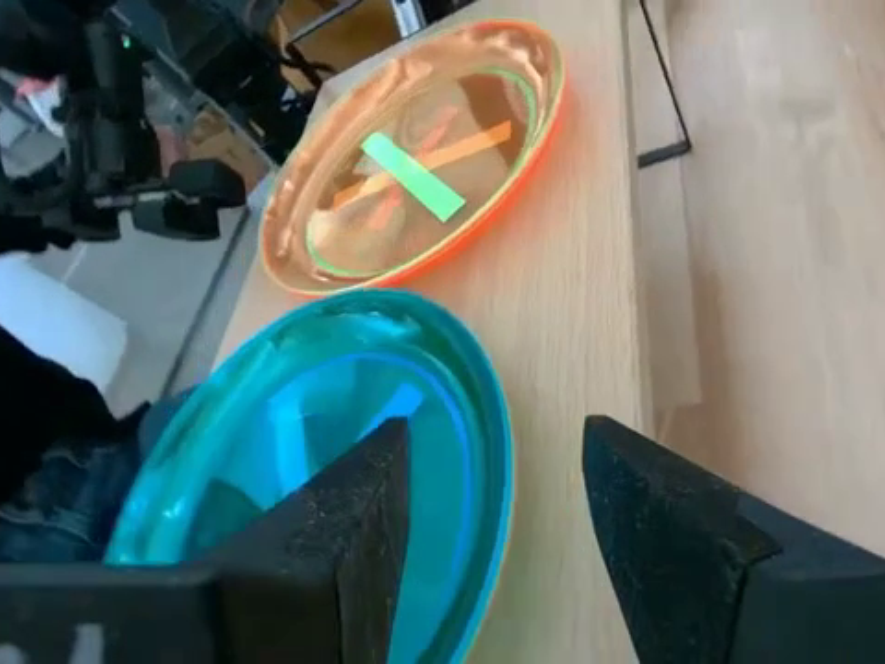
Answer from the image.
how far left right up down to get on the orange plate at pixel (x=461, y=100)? 5 millimeters left, 61 millimeters up
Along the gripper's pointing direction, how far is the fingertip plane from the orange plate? About 203 millimeters
